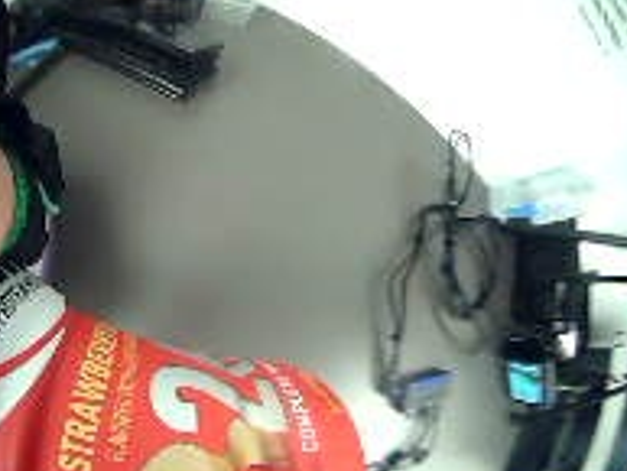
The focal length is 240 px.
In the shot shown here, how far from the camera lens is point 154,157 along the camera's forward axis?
0.192m

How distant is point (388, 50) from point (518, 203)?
1.137ft

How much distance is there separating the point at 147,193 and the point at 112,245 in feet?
0.174

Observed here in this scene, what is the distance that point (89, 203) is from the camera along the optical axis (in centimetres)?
15.8

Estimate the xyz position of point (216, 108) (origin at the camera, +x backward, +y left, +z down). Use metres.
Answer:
(-0.228, 0.098, -0.132)

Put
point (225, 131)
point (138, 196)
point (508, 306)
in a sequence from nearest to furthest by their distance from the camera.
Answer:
point (138, 196) → point (225, 131) → point (508, 306)

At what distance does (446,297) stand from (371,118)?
28.0cm

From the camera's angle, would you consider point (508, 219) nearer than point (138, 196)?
No

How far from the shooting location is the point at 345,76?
32.8 cm

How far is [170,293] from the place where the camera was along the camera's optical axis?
177 millimetres

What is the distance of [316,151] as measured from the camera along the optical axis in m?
0.273

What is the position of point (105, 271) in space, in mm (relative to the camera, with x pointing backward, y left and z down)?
(-156, 166, 24)

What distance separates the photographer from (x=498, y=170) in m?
0.405

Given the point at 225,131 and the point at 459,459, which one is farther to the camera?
the point at 459,459

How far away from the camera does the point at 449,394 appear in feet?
0.994

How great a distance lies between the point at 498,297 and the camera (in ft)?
1.333

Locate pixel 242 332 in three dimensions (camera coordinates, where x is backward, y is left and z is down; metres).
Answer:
(-0.195, 0.062, 0.083)

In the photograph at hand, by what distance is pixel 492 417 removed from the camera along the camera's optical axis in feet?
1.162

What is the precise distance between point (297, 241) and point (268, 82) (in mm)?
194

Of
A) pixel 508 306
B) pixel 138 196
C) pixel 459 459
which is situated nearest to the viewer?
pixel 138 196

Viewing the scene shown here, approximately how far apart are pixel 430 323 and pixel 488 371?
8.95 inches

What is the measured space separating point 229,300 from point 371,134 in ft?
0.906

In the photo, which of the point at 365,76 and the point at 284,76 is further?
the point at 365,76
